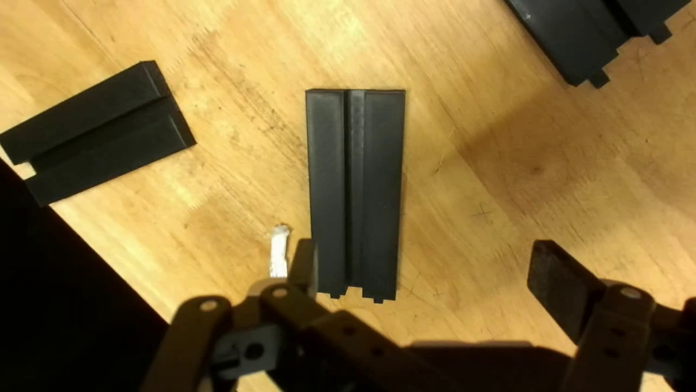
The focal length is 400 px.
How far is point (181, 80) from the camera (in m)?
0.287
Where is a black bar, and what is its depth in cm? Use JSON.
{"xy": [136, 86], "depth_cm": 28.0}
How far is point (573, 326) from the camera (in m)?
0.130
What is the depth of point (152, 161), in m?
0.302
